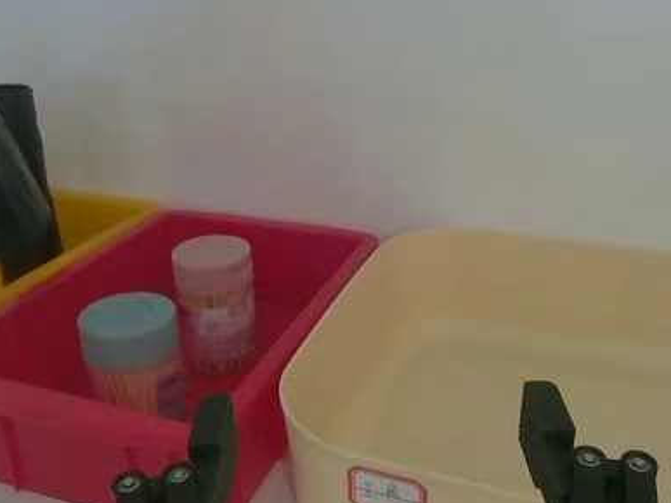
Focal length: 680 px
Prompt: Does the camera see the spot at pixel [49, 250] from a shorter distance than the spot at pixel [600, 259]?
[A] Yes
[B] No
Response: [B] No

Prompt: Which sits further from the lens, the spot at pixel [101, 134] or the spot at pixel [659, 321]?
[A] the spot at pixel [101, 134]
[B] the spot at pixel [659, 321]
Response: [A] the spot at pixel [101, 134]

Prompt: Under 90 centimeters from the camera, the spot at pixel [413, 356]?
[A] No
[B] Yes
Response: [B] Yes

